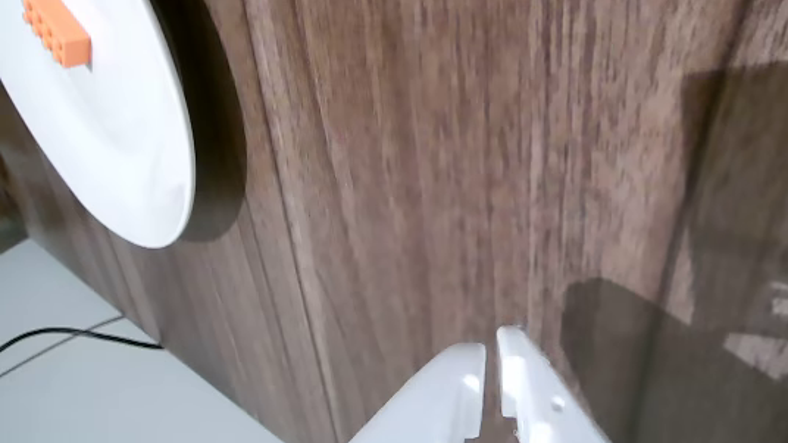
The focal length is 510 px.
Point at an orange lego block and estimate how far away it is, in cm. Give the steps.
Location: (58, 28)
Opposite edges: (41, 40), (72, 15)
Size in the image = sqrt((72 - 41)^2 + (40 - 15)^2) = 40 px
Actual size: about 1.6 cm
Depth = focal length * actual size / size in the image = 510 * 1.6 / 40 = 20.4 cm
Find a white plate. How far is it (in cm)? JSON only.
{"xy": [125, 156], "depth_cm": 23.7}
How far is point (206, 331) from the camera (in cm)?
30.1
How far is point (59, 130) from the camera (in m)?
0.252
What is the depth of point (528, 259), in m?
0.137
